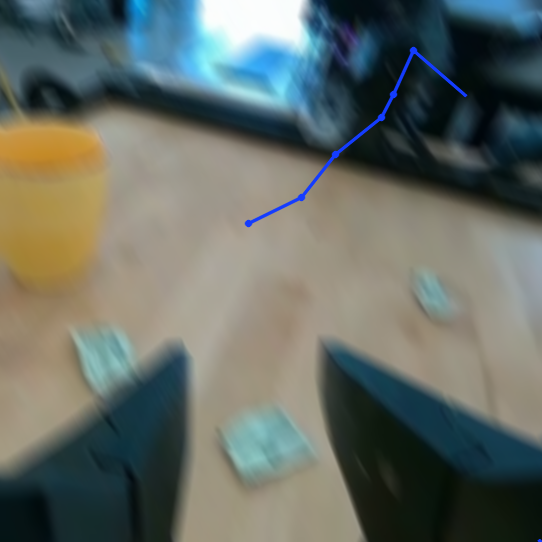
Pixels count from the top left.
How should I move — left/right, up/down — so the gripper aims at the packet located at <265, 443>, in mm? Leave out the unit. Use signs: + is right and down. +23, +130
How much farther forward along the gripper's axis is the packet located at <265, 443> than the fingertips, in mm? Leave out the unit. 133
